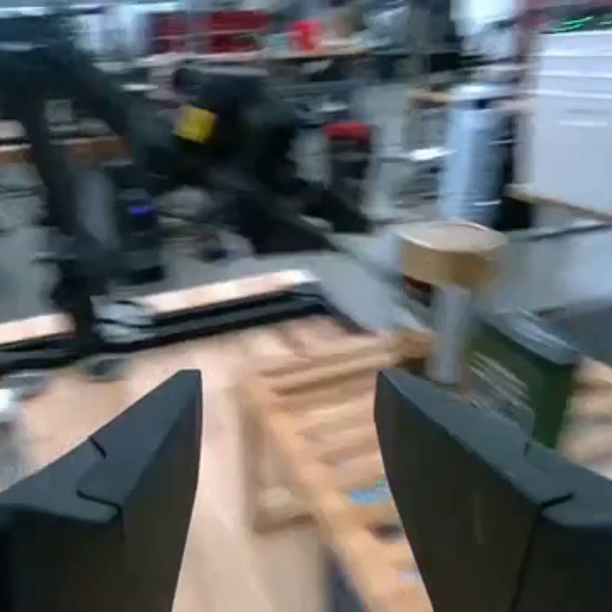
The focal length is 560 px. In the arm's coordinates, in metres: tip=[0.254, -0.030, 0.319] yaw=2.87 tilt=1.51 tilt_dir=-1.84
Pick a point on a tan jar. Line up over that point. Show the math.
Tan jar: pixel (444, 281)
Spot straight below the gripper: below the image
Gap right in the image ≈ 0.112 m
Gap up in the image ≈ 0.221 m
Image right, in the arm's axes = (cos(yaw), sin(yaw)) = (cos(2.87), sin(2.87)) = (-0.963, 0.268)
Image up, in the arm's axes = (-sin(yaw), cos(yaw)) = (-0.268, -0.963)
Move = gap right × image right + gap up × image up = 0.112 × (-0.963, 0.268) + 0.221 × (-0.268, -0.963) = (-0.167, -0.183) m
Goal = tip + move = (0.254, -0.030) + (-0.167, -0.183) = (0.087, -0.213) m
Length of the move = √((-0.167)² + (-0.183)²) = 0.248 m
Lined up before the move (within 0.02 m)? 0.248 ≥ 0.02, so no
